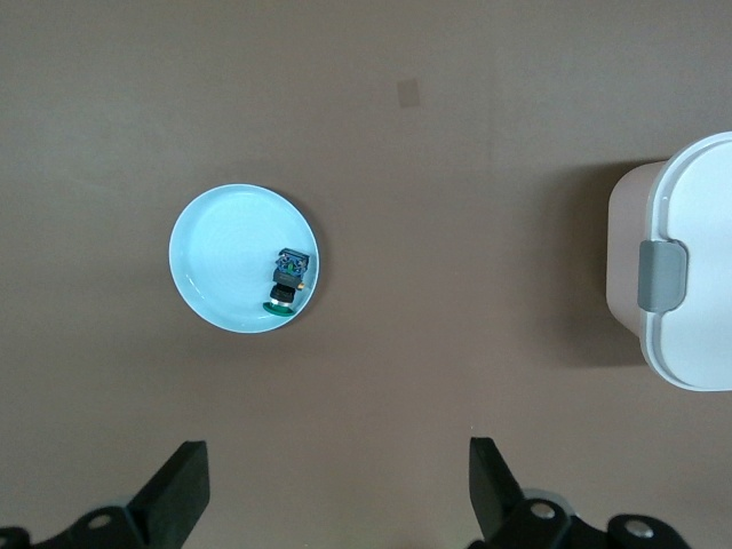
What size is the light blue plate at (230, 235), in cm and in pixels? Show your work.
Physical size ~ 18.3 cm
Opposite edges: (169, 258), (318, 258)
Size in pixels = 318 - 169 = 149 px
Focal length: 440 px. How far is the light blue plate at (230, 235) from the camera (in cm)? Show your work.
Depth = focal length * physical size / size in pixels = 440 * 18.3 / 149 = 54.0 cm
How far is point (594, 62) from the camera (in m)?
0.490
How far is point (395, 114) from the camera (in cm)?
51.0
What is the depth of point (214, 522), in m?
0.643
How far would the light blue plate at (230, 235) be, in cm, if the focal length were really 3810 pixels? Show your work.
Depth = focal length * physical size / size in pixels = 3810 * 18.3 / 149 = 467.9 cm
